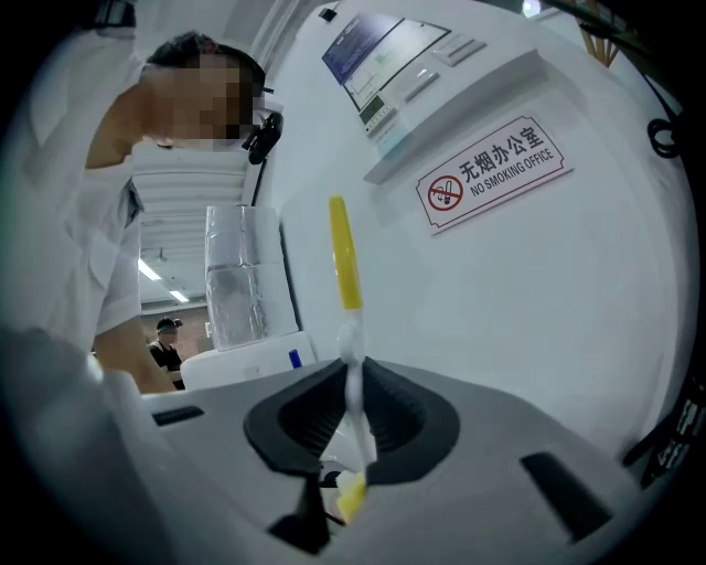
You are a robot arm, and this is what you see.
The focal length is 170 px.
What's the camera's distance to the spot at (270, 248)?
Roughly 759 millimetres.
Could you estimate how far the spot at (267, 157) is from the camera?
Somewhere near 1155 millimetres.
The spot at (487, 253) — depth?
It's 216 millimetres away.
Along the viewing direction, how far away is the spot at (420, 201)?
Approximately 293 millimetres.
Estimate the true distance between the spot at (420, 201) and the spot at (449, 319).
Somewhere around 226 millimetres.
Camera distance of the spot at (362, 125)?
Around 304 millimetres.
How far away does the spot at (449, 319) sit from the point where this was shot?
268 millimetres.
the depth at the spot at (436, 317)?
Somewhere near 287 millimetres.
